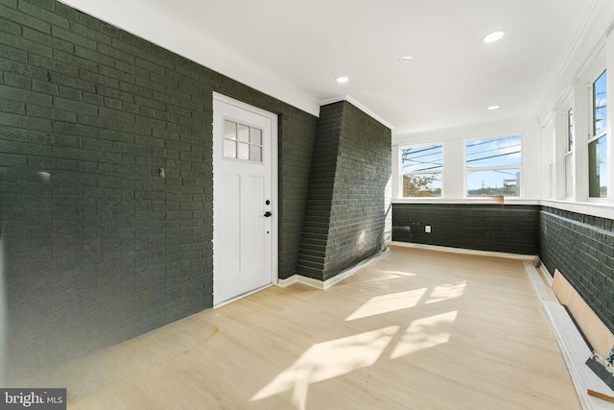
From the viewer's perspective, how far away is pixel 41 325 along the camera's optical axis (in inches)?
65.2

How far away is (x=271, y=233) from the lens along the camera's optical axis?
11.4ft

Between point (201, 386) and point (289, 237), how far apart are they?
2.16 metres

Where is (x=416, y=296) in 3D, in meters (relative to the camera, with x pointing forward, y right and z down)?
(3.10, 1.34, 1.11)

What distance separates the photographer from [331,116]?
12.9 feet

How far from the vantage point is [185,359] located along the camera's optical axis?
188 cm

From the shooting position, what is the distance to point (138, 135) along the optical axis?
2.10 meters

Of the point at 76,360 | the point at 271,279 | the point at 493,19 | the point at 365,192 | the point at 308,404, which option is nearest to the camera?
the point at 308,404

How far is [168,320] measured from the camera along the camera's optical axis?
2.32 metres

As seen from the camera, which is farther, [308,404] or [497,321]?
[497,321]

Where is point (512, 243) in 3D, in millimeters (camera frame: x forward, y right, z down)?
(4887, 3942, 735)

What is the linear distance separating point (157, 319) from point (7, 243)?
1161mm

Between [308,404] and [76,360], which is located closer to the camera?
[308,404]

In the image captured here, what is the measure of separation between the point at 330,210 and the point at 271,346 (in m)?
1.99

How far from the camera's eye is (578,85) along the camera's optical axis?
108 inches

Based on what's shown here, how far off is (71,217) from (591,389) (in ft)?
11.4

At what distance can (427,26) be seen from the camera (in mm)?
2270

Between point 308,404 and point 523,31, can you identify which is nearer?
point 308,404

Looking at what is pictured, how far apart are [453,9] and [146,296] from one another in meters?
3.47

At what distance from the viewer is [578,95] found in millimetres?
2729

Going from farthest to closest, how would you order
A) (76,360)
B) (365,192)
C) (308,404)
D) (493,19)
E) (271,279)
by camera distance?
1. (365,192)
2. (271,279)
3. (493,19)
4. (76,360)
5. (308,404)

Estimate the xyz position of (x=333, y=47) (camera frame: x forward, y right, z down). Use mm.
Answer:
(2596, 268, -1601)

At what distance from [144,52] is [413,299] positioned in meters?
3.65
